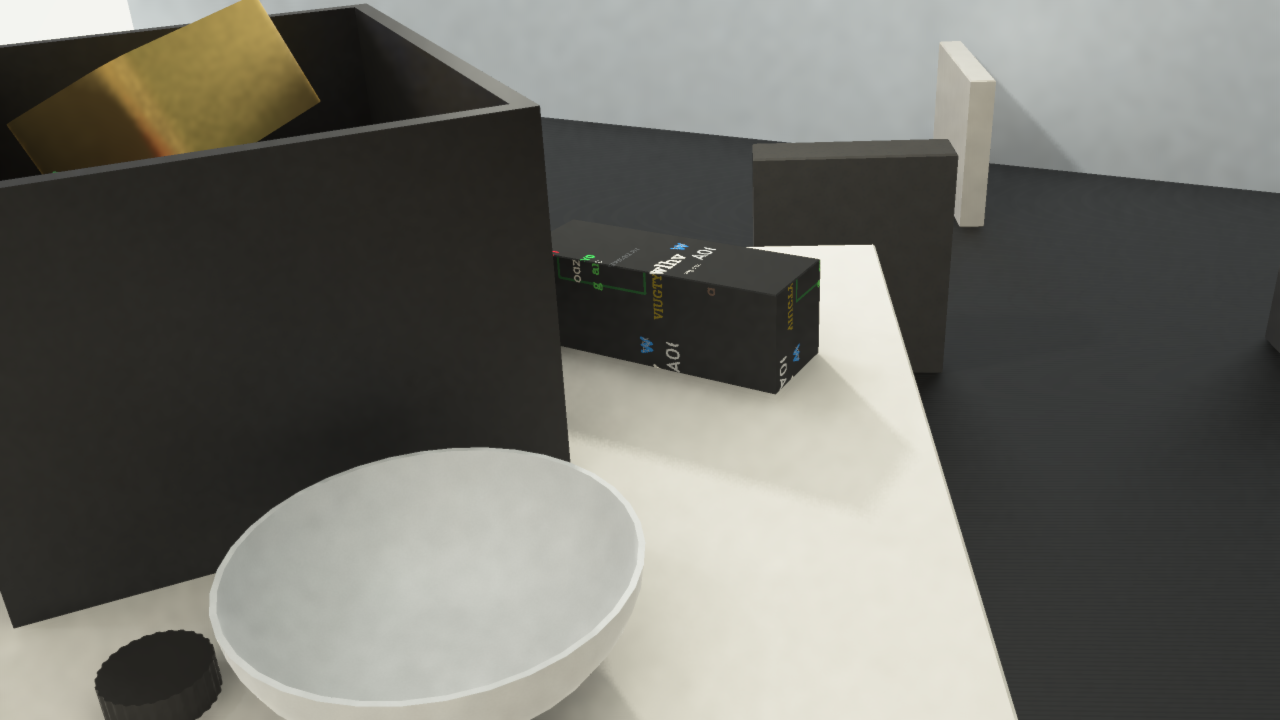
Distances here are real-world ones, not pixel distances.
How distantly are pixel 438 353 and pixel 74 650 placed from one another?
22.8 cm

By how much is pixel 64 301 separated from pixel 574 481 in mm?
251

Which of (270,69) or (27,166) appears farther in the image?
(27,166)

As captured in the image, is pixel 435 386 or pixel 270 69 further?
pixel 270 69

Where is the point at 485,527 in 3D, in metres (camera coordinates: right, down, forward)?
(-0.079, 0.086, 0.601)

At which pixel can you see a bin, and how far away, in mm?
(173, 96), 716 mm

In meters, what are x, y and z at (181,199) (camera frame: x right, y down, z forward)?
(-0.211, -0.074, 0.538)

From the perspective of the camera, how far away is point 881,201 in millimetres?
2383

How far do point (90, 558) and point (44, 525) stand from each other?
2.9cm

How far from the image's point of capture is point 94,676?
1.798 ft

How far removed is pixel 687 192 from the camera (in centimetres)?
376.5

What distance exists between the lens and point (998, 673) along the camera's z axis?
52.1 cm

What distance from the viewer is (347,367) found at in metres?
0.60

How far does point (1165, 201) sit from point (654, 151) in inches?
67.09

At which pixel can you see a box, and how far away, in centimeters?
[686, 304], 77.6 centimeters

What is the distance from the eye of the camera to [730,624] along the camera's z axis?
1.838 ft

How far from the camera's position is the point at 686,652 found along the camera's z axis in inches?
21.40

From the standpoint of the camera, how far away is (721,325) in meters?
0.77

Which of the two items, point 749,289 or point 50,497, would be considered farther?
point 749,289
